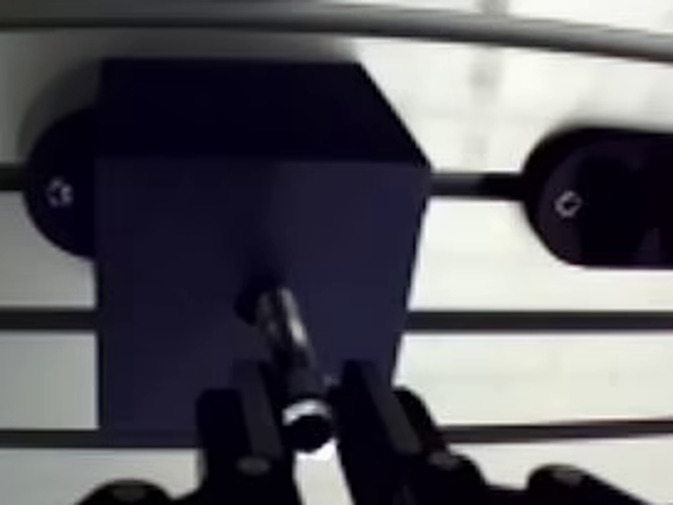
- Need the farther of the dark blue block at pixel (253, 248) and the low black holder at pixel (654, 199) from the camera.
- The low black holder is further away.
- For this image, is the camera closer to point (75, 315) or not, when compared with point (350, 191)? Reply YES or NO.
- NO
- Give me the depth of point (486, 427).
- It's roughly 35.4 centimetres from the lens.
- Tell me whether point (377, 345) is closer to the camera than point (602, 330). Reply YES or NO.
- YES
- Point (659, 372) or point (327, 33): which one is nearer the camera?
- Point (327, 33) is closer to the camera.
